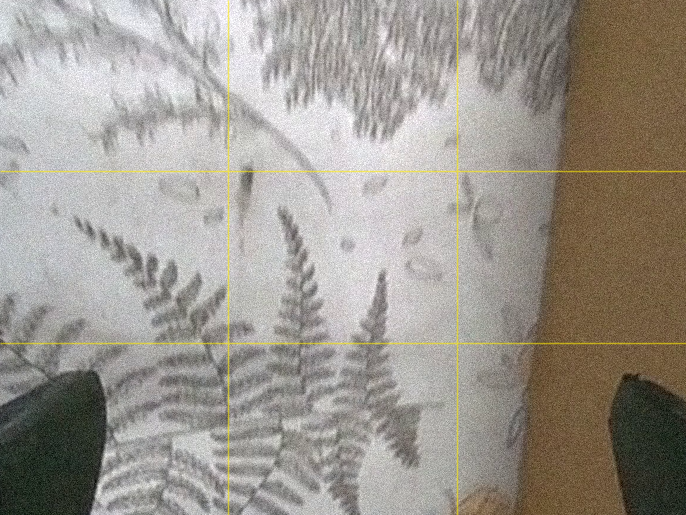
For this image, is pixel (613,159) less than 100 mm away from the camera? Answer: No
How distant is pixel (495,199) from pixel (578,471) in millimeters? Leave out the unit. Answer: 66
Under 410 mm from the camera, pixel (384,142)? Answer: Yes
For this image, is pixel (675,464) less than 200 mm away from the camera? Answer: Yes
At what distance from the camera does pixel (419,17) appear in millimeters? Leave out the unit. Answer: 208
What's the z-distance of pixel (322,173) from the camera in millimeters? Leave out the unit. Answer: 206
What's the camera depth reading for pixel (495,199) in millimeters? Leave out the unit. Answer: 221
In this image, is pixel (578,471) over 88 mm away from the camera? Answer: Yes
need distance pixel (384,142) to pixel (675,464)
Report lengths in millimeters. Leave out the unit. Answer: 110
